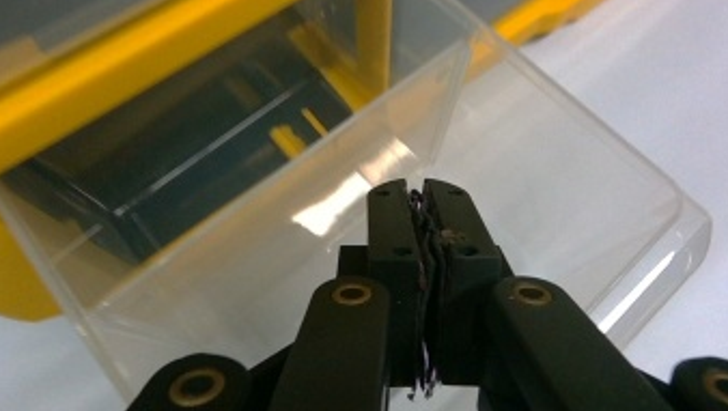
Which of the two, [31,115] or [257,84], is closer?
[31,115]

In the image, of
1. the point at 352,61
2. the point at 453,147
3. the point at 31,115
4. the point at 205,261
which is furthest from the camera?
the point at 352,61

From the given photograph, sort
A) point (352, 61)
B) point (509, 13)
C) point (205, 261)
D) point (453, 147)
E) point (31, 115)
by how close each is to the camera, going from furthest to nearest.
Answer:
point (509, 13) → point (352, 61) → point (453, 147) → point (205, 261) → point (31, 115)

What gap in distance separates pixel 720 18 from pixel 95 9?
30.8cm

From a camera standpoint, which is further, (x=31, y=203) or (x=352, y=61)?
(x=352, y=61)

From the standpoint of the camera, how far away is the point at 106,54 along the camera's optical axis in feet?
0.327

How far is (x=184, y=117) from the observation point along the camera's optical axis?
205 mm

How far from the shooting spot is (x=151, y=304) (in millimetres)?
108

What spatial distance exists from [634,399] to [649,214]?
7.2cm

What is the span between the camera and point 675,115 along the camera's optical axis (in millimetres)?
232

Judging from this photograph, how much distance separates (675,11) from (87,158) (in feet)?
1.016

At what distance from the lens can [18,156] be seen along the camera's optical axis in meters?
0.100

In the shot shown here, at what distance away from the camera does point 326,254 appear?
0.637 feet

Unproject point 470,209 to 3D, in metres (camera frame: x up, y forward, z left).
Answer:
(-0.001, 0.096, -0.022)

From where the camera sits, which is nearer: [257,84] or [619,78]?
[257,84]

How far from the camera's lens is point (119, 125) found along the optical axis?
0.200 metres

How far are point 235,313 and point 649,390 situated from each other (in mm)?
154

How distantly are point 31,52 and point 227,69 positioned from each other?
12.4 centimetres

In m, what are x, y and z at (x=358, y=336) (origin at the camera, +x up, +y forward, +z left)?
(-0.018, 0.065, 0.001)

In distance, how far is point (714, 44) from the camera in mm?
249

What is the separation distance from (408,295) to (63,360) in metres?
0.171

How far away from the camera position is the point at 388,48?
166mm

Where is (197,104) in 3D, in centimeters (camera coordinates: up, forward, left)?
(4.5, 20.7, 7.4)
